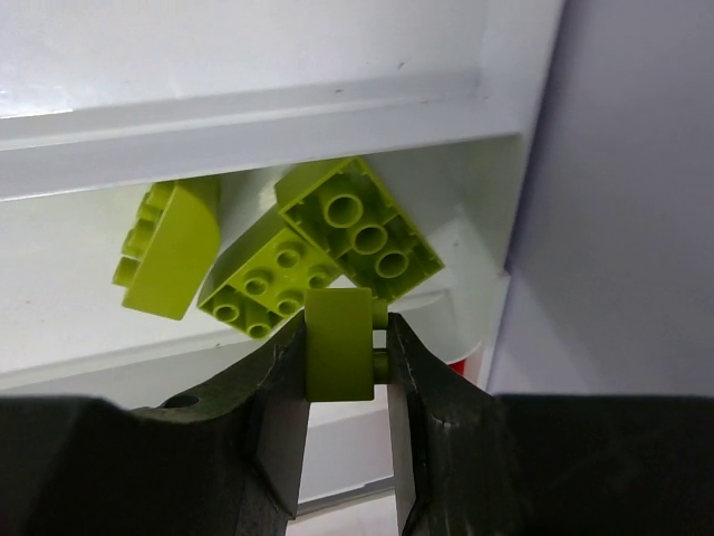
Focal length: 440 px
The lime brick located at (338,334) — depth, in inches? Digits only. 5.0
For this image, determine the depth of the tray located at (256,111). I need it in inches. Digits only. 5.6
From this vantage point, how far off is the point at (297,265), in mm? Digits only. 156
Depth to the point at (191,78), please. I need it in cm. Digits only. 13.1
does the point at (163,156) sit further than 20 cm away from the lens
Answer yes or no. no
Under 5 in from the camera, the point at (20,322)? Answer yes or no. no
